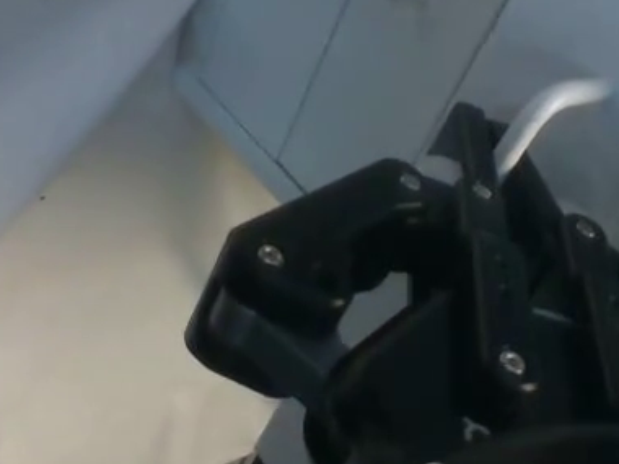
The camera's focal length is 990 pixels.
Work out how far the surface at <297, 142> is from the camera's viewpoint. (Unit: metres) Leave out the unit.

0.519

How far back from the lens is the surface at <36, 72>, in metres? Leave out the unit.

0.513

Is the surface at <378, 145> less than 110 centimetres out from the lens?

yes

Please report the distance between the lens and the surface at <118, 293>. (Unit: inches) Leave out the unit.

27.6

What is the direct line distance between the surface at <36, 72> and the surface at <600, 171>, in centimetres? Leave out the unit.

29.0

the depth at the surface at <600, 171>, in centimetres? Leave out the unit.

36.7

